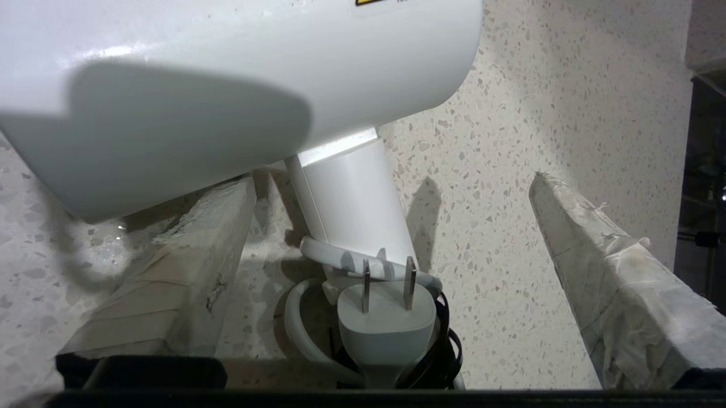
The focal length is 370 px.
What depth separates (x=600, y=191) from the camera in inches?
9.93

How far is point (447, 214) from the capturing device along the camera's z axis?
18.7 centimetres

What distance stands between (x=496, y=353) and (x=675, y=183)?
23.3 cm

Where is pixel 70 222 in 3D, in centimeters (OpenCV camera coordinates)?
(-9.0, 0.5, 11.1)

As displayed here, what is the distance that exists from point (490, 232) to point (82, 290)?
0.596 feet

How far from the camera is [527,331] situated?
8.74 inches

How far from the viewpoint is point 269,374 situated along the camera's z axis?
0.485 ft

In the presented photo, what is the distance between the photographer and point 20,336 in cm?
10.6

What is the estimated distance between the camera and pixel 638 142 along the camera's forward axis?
0.274m

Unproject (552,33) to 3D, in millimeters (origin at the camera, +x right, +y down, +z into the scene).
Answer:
(113, -104, 219)

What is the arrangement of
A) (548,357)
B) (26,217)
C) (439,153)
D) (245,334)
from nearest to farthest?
(26,217) → (245,334) → (439,153) → (548,357)

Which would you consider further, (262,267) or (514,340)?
(514,340)

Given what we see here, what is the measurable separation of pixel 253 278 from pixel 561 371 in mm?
215

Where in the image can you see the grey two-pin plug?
(385, 317)

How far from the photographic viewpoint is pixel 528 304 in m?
0.221

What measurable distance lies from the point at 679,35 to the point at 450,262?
11.57 inches

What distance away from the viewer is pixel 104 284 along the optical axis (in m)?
0.116

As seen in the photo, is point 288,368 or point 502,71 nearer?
point 288,368
